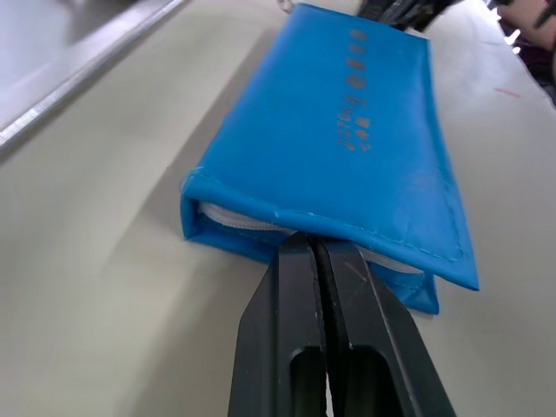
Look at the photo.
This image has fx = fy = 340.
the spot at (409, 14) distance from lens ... 9.2 inches
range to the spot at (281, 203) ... 3.5 inches
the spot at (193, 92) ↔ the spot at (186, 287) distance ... 4.4 inches
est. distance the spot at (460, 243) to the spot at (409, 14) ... 8.0 inches
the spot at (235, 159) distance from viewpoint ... 3.8 inches
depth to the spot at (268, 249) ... 4.3 inches
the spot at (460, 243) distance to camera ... 3.7 inches
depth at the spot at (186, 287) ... 4.2 inches
